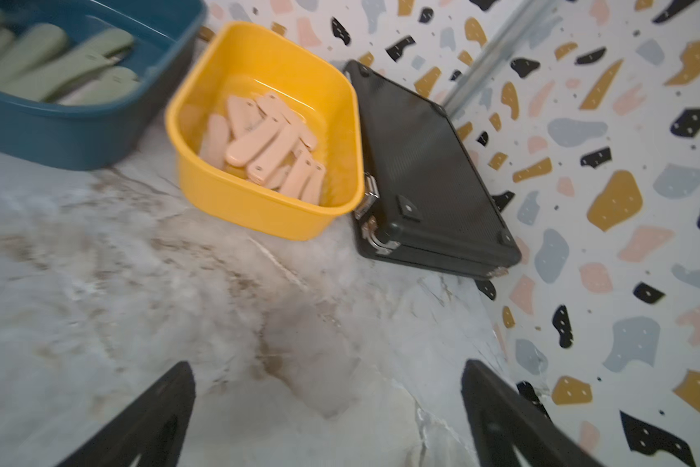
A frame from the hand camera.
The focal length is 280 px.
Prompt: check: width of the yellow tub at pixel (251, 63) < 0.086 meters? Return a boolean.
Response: false

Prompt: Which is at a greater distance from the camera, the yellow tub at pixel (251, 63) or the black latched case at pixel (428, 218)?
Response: the yellow tub

